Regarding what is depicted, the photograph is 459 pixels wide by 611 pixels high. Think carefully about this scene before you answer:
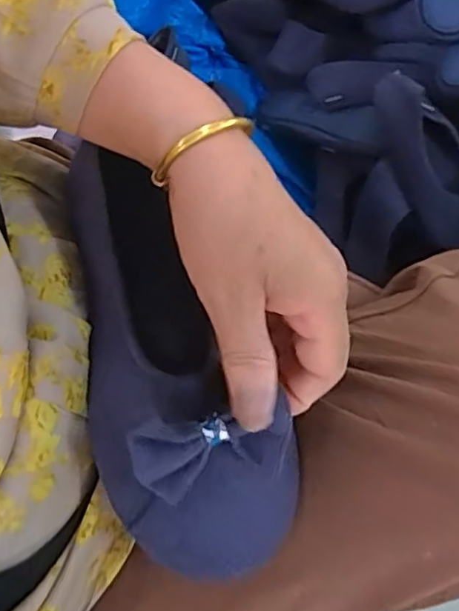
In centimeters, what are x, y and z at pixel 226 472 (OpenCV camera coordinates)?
(-0.4, 7.4, 29.0)

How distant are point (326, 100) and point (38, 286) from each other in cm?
66.7

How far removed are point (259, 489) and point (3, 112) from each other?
8.91 inches

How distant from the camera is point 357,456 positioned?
0.998 ft

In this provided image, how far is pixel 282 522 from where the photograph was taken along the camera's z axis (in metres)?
0.295

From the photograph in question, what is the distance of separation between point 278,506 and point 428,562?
0.248 feet

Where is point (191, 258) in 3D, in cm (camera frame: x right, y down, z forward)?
(-1.8, -2.3, 26.1)

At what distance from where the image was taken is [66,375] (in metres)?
0.302

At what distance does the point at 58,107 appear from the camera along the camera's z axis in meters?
0.278

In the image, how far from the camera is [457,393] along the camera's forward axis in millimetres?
311

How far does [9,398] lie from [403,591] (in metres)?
0.209

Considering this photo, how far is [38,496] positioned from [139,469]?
0.224ft

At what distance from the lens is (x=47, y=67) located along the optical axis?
260 millimetres

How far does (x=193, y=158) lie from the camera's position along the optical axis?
0.249 m

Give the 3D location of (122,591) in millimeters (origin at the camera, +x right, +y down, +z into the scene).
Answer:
(-61, 151, 341)

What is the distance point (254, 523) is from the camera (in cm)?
29.0

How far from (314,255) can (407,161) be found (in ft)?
1.878

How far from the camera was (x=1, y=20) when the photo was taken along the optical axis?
0.252 m
